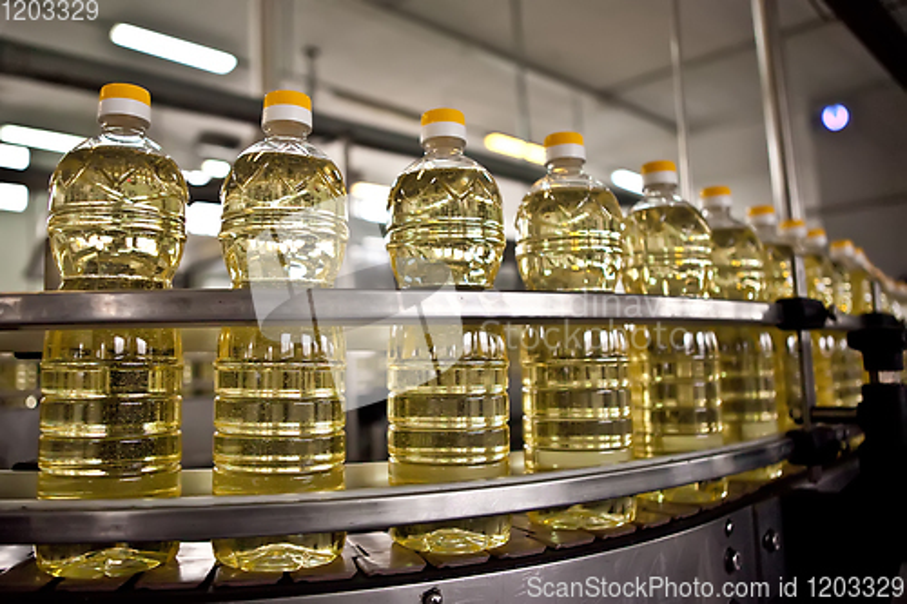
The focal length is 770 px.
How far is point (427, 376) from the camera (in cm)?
46.0
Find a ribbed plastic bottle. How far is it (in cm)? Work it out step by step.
Location: (111, 363)
Edge pixels: (97, 577), (126, 84)
Size in the image = sqrt((126 - 97)^2 + (577 - 84)^2) = 494 px
Physical size: about 28.0 cm
Depth = focal length * physical size / size in the image = 770 * 28.0 / 494 = 43.6 cm
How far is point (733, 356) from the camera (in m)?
0.635
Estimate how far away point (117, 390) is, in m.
0.427
